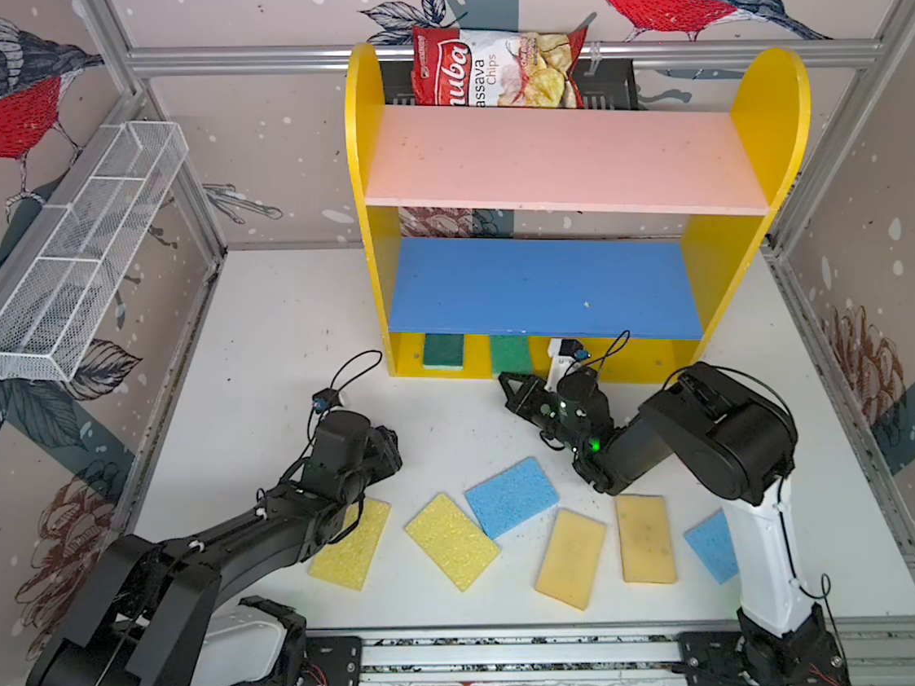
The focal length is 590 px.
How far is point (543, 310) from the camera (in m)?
0.94
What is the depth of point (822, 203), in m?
1.15
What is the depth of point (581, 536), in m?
0.85
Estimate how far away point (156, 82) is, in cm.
99.0
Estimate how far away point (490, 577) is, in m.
0.82
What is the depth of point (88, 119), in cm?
91.0
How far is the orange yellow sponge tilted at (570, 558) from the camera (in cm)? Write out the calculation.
Edges: (560, 600), (581, 516)
True size ≈ 11.6 cm
Size in pixels = √((581 - 560)² + (600 - 516)²) = 87 px
Distance = focal length × true size / size in pixels = 590 × 11.6 / 87 = 78.7 cm
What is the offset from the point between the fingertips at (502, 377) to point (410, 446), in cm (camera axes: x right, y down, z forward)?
-15.0, 10.1, -5.8
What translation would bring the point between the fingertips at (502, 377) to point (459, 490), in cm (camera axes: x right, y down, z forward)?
-7.0, 15.8, -10.0
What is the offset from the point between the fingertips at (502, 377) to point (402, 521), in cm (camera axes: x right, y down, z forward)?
-15.4, 19.1, -13.7
